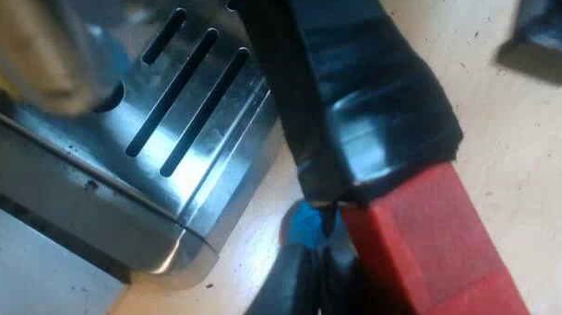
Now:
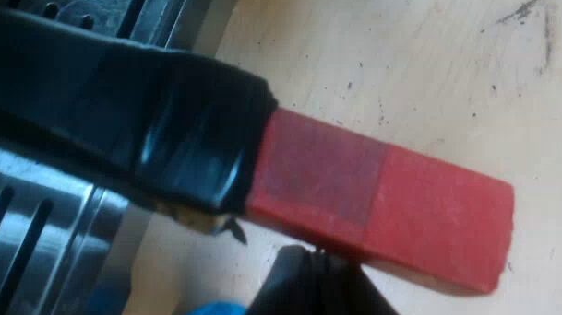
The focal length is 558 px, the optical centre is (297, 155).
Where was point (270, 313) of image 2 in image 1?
on the gripper
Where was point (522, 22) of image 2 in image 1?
out of view
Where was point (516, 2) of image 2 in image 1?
out of view
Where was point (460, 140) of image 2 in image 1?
out of view
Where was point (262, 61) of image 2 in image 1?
out of view
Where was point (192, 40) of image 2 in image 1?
out of view
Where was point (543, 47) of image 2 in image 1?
out of view
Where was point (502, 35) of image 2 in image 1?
out of view
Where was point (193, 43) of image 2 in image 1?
out of view
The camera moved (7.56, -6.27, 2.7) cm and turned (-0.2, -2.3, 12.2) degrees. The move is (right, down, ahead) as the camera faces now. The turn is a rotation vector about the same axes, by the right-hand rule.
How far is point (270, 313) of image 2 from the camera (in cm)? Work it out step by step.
Same point in image 1: it moves with the camera, so can't triangulate
Depth ≈ 8.7 cm
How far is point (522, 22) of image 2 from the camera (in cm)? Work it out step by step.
Same point in image 1: out of view, so can't triangulate
Depth ≈ 32.5 cm
